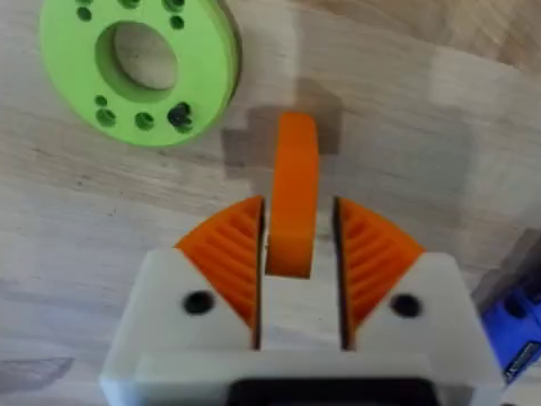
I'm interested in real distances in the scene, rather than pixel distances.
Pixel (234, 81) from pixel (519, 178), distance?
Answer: Approximately 0.178 m
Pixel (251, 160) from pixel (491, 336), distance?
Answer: Approximately 0.205 m
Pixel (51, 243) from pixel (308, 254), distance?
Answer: Approximately 0.189 m
